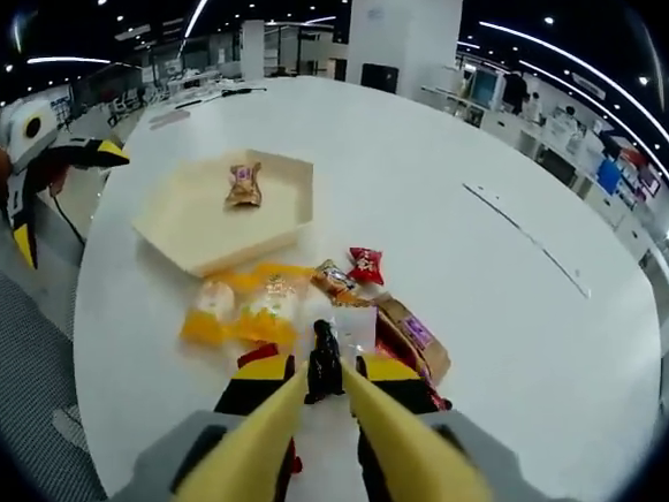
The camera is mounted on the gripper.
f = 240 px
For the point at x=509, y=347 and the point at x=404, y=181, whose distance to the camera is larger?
The point at x=404, y=181 lies farther out.

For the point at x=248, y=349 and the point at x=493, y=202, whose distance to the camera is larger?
The point at x=493, y=202 lies farther out.

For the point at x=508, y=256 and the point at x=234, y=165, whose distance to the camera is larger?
The point at x=234, y=165 lies farther out.

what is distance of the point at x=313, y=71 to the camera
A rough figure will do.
Around 4708 mm.

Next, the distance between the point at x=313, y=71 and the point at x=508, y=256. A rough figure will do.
Estimated: 6264 mm.

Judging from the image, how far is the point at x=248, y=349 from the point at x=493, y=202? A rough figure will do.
roughly 405 mm

